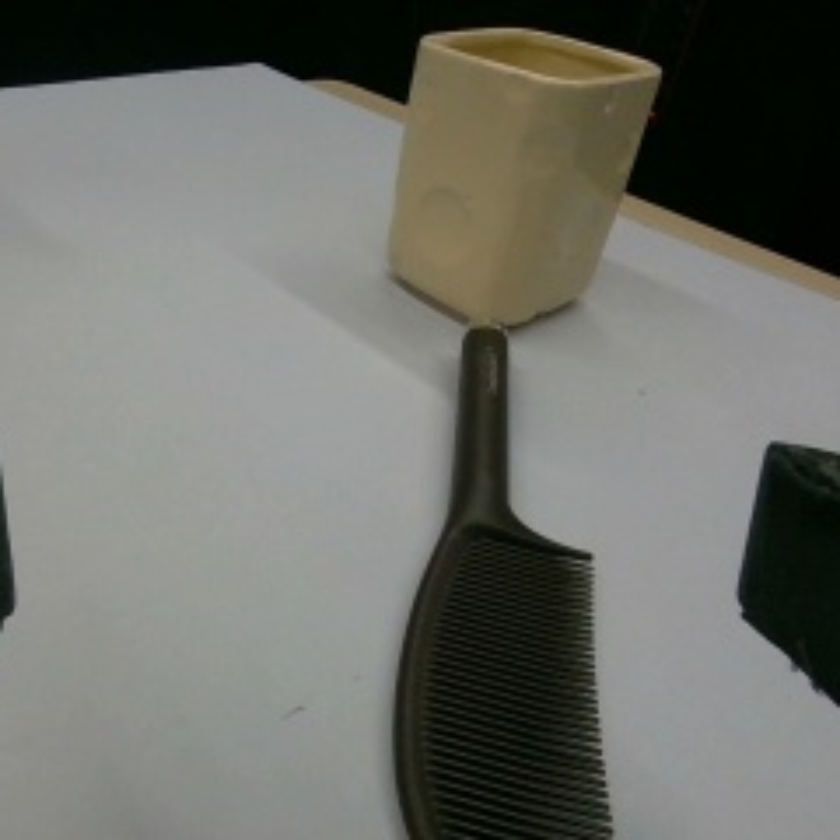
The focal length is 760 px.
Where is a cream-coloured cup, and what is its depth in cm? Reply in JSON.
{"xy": [530, 99], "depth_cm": 28.0}
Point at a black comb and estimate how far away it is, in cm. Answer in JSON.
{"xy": [498, 761], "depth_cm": 17.7}
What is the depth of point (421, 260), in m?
0.35
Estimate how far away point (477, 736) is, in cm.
18.1
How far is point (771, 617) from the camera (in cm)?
8.5
